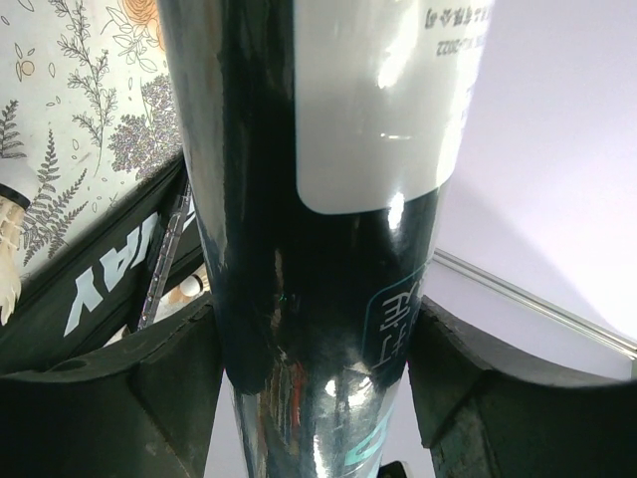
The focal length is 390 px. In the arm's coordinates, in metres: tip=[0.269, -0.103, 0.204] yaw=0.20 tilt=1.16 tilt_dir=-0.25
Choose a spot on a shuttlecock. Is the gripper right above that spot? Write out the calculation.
Shuttlecock: pixel (18, 179)
Spot straight below the gripper: left of the picture
Offset right in the picture ≈ -0.011 m, after correcting for the viewing angle (in raw pixels, the point is right of the landing spot)
Offset up in the picture ≈ -0.040 m
Picture right, in the arm's axes = (cos(yaw), sin(yaw)) = (cos(0.20), sin(0.20)) = (0.980, 0.199)
Picture up, in the arm's axes = (-sin(yaw), cos(yaw)) = (-0.199, 0.980)
Move = offset right × picture right + offset up × picture up = -0.011 × (0.980, 0.199) + (-0.040) × (-0.199, 0.980) = (-0.003, -0.041) m
Goal = tip + move = (0.269, -0.103) + (-0.003, -0.041) = (0.266, -0.144) m
Length of the move = √((-0.003)² + (-0.041)²) = 0.041 m
Lined up (within 0.02 m)? 0.041 ≥ 0.02, so no
